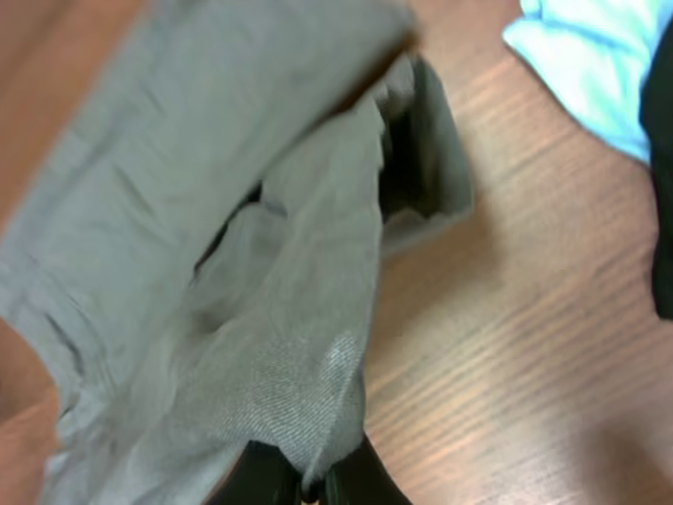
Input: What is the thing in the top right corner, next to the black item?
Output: A piece of light-blue fabric
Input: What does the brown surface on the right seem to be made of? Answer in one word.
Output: Wood
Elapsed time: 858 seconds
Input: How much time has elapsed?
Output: 858 seconds have elapsed.
Input: From the camera, how far is the light-blue garment @ (593, 63) (mm)? A rough figure will do. Digits only.
Output: 320
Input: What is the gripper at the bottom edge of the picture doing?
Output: It is pinching a fold of grey cloth.
